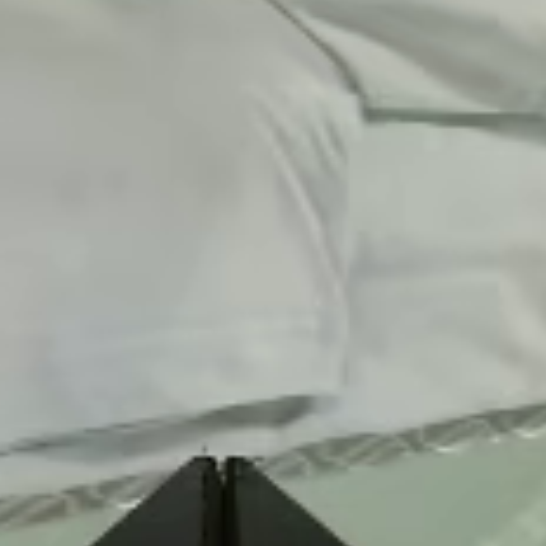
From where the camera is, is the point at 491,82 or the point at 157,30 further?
the point at 491,82

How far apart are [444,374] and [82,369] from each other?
11.7 cm

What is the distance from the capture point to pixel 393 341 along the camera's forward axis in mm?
329

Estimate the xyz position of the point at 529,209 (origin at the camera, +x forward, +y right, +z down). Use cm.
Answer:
(35.8, 8.0, -2.0)

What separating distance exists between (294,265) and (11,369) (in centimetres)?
8.4

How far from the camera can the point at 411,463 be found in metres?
0.333

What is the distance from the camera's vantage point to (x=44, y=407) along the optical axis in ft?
0.892

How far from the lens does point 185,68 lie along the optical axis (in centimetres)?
29.4

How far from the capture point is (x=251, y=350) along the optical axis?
304 millimetres

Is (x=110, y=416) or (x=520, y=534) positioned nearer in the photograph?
(x=110, y=416)

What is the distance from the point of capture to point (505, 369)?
0.353m

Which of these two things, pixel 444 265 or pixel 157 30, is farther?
pixel 444 265

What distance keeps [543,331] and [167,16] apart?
157 millimetres

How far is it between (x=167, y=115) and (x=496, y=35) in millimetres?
117

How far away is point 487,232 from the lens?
1.144 feet

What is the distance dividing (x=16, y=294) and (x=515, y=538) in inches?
7.10

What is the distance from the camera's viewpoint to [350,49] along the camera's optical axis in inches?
12.66

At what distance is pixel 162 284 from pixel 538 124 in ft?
0.464

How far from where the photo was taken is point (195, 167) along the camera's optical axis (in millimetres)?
295

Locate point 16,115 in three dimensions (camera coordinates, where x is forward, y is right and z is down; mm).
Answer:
(269, -61, -38)

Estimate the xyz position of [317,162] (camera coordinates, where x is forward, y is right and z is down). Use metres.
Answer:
(0.316, 0.012, -0.031)
